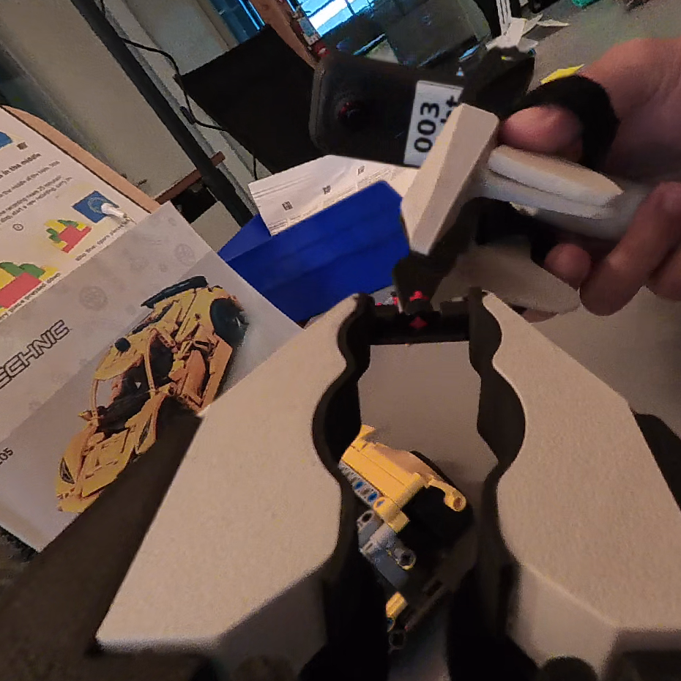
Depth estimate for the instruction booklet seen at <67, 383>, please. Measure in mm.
I'd say 427 mm.

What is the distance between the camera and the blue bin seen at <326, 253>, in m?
Its depth is about 0.605 m.

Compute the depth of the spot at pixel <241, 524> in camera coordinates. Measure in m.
The depth is 0.078 m.

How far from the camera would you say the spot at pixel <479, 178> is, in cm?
Roughly 17.0 cm from the viewpoint.

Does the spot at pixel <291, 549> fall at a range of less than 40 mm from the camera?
No

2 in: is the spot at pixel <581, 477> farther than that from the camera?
Yes

